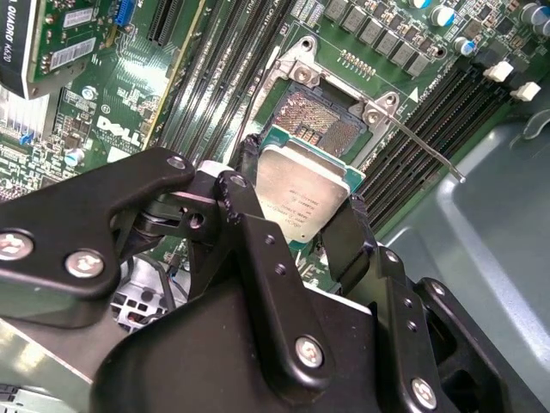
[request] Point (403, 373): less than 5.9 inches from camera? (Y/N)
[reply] Y.
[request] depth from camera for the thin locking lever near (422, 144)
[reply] Looking through the camera, the thin locking lever near (422, 144) is about 7.8 inches away.
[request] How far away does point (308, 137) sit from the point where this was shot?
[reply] Along the camera's viewing axis, point (308, 137) is 8.0 inches out.
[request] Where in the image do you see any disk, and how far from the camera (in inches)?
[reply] I can't see the disk here.
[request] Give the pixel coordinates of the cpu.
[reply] (301, 190)
